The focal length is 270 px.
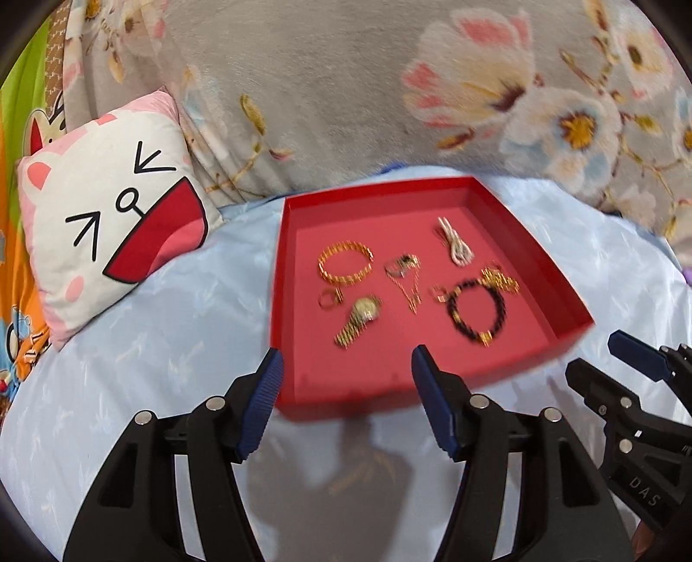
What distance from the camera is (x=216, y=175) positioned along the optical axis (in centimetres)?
42.7

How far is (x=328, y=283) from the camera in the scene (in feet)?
0.860

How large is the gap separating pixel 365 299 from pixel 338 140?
9.82 inches

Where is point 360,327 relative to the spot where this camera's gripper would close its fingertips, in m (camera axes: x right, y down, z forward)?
(0.012, 0.004, 0.087)

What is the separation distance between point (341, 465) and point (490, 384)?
0.120m

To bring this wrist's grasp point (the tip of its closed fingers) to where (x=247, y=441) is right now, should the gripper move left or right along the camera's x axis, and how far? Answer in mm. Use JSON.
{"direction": "left", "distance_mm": 30}

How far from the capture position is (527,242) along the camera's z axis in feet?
0.716

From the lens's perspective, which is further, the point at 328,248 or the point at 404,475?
the point at 328,248

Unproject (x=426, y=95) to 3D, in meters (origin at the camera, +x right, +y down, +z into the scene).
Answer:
(0.102, -0.235, 0.268)

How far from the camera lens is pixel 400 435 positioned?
15.4 centimetres

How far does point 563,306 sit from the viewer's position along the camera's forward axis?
175mm

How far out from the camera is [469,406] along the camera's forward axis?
7.1cm

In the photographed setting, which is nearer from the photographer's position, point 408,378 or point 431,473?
point 431,473

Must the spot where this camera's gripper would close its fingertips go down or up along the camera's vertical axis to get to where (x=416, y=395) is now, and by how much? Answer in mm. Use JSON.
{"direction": "down", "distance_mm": 34}

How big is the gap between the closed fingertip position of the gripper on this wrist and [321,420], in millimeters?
71

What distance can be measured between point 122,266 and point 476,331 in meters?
0.428

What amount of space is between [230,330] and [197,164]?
0.377m

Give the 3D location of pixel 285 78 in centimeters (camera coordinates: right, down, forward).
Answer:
(-8.2, -27.2, 27.5)

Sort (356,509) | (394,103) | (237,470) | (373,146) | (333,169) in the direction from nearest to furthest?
(356,509) < (237,470) < (394,103) < (373,146) < (333,169)

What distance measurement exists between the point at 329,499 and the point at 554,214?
40.1cm

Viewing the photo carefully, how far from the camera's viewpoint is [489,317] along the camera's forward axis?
0.700 feet

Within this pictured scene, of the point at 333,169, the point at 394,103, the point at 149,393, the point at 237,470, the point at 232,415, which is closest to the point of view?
the point at 232,415

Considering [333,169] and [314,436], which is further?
[333,169]

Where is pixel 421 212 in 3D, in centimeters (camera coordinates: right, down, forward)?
(9.9, -8.9, 33.0)

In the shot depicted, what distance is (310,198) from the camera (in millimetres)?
304

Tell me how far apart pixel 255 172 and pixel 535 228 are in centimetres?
43.0

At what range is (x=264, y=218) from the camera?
35.9 centimetres
